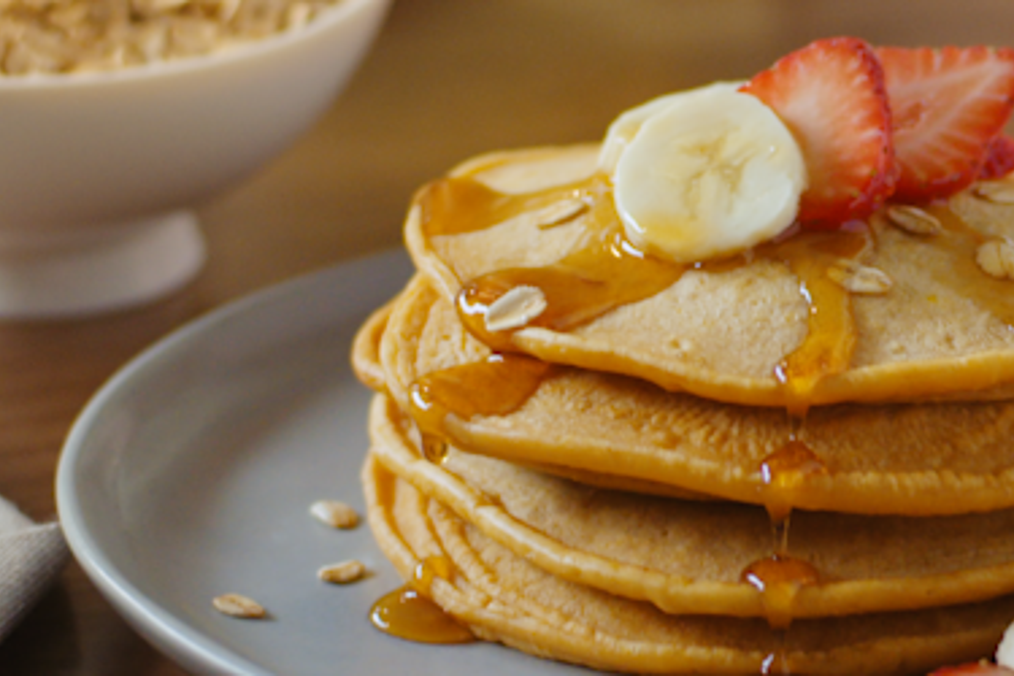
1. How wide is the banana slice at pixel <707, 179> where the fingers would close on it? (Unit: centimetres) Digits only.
3
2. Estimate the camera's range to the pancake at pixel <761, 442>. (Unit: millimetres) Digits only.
364
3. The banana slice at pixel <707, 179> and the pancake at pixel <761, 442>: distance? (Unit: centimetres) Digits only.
4
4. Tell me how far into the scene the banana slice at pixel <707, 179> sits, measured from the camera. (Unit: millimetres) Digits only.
377
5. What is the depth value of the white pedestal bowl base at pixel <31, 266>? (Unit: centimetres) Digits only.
51
